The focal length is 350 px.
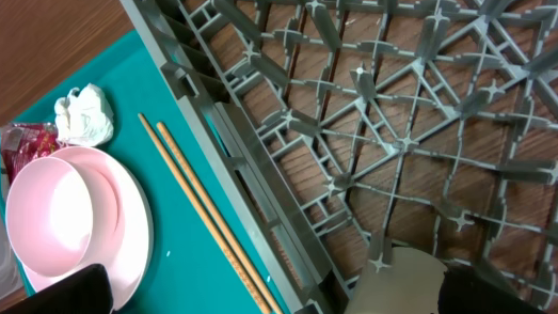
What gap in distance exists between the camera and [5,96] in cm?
44.0

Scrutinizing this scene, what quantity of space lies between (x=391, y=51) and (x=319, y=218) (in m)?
0.151

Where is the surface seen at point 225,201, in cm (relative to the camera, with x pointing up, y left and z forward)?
(-4.3, 5.2, 33.8)

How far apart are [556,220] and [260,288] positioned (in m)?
0.239

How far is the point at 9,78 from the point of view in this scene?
1.441 ft

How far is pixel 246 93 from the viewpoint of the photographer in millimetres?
332

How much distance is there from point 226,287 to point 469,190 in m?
0.233

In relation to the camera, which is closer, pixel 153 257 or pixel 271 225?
pixel 271 225

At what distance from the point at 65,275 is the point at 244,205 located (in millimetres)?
235

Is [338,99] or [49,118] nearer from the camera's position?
[338,99]

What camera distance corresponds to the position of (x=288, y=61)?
31.3 cm

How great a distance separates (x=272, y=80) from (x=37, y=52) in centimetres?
32.9

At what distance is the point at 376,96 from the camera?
0.286 metres

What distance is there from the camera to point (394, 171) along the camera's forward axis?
28.7 centimetres

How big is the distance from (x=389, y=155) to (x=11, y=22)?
1.625 feet

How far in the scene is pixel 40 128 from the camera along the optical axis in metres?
0.365

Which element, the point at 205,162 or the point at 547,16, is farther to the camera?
the point at 205,162

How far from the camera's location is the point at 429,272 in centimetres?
22.6

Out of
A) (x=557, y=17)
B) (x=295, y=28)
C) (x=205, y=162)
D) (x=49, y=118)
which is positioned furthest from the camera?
(x=49, y=118)

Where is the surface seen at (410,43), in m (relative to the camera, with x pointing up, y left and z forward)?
(0.093, -0.107, 0.283)

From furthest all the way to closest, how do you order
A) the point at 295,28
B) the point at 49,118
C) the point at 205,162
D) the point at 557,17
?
1. the point at 49,118
2. the point at 205,162
3. the point at 295,28
4. the point at 557,17

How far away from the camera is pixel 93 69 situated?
1.237 ft

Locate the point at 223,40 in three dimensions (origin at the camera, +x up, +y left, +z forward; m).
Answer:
(0.116, 0.055, 0.343)
